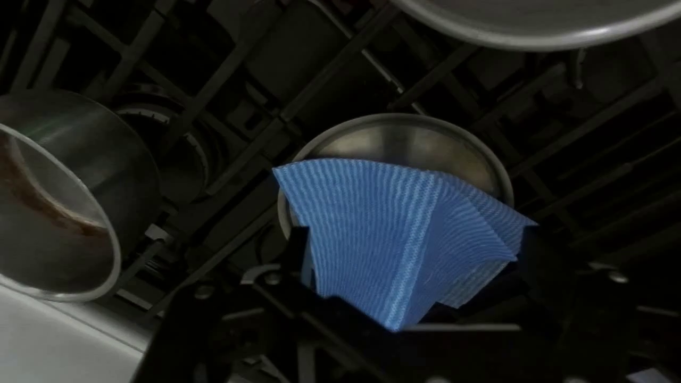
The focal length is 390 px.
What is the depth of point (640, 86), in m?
0.254
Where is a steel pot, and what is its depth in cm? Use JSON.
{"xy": [79, 173], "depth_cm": 23.0}
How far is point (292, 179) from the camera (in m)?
0.302
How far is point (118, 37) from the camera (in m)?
0.266
